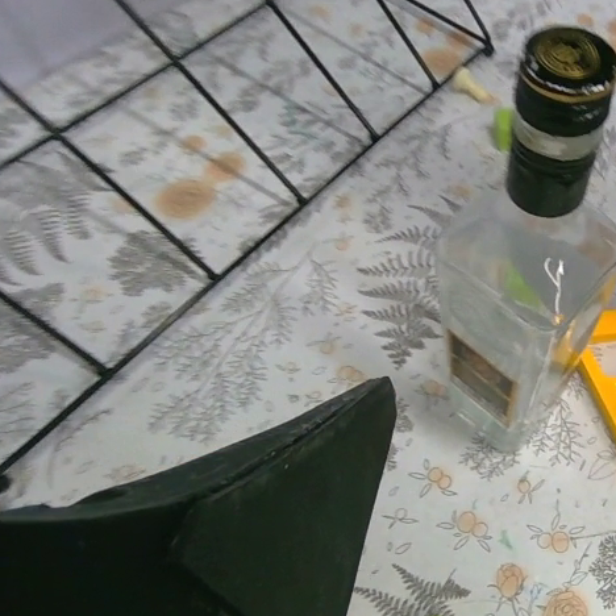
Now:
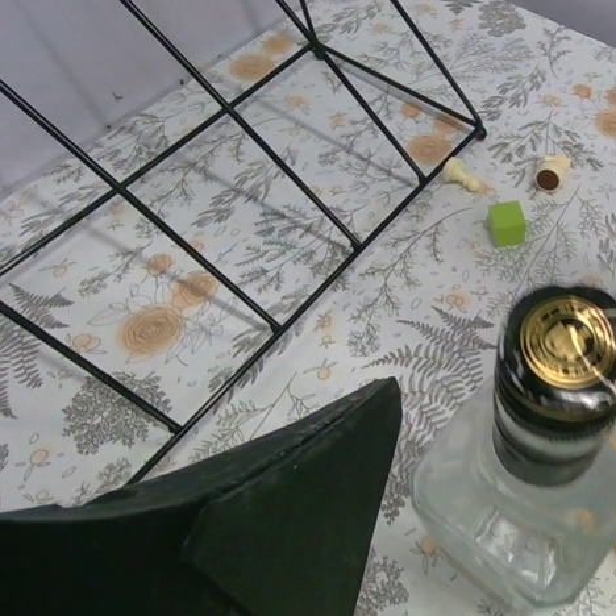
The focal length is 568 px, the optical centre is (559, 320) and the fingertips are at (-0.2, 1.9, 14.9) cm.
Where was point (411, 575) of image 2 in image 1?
[415, 410]
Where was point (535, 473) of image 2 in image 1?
[539, 198]
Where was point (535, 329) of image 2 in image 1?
[545, 45]
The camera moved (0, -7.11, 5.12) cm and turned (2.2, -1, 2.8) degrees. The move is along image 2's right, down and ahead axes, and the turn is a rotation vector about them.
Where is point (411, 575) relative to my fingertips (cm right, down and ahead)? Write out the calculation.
Same point in image 1: (415, 410)
Lens distortion: small
Corrected for the turn = (415, 410) rotated by (-2.2, 1, -2.8) degrees = (430, 439)
Parallax in y = 439 - 575 = -136 px
Pixels from centre = 439 - 320 = 119 px
Depth = (focal length * move down - pixels from centre * move ahead) / parallax = (568 * (-7.11) - 119 * 5.12) / (-136) = (-4038.48 - 609.28) / (-136) = -4647.76 / (-136) = 34.2 cm
Right of the camera: about -9.0 cm
Down from the camera: about 15.5 cm
Offset = (right, down, depth) - fingertips = (-9.0, 15.5, 34.2) - (-0.2, 1.9, 14.9) = (-8.8, 13.6, 19.3) cm
Between the fingers? no
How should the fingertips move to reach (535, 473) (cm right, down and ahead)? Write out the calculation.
Same point in image 1: (539, 198)
Lens distortion: small
Corrected for the turn = (539, 198) rotated by (-2.2, 1, -2.8) degrees = (544, 222)
Parallax in y = 222 - 473 = -251 px
Pixels from centre = 222 - 320 = -98 px
Depth = (focal length * move down - pixels from centre * move ahead) / parallax = (568 * (-7.11) - (-98) * 5.12) / (-251) = (-4038.48 - (-501.76)) / (-251) = -3536.72 / (-251) = 14.1 cm
Right of the camera = (x - centre x) * depth / focal length = (535 - 559) * 14.1 / 568 = -0.6 cm
Down from the camera = (y - centre y) * depth / focal length = (473 - 320) * 14.1 / 568 = 3.8 cm
Offset = (right, down, depth) - fingertips = (-0.6, 3.8, 14.1) - (-0.2, 1.9, 14.9) = (-0.4, 1.9, -0.8) cm
Between the fingers? yes
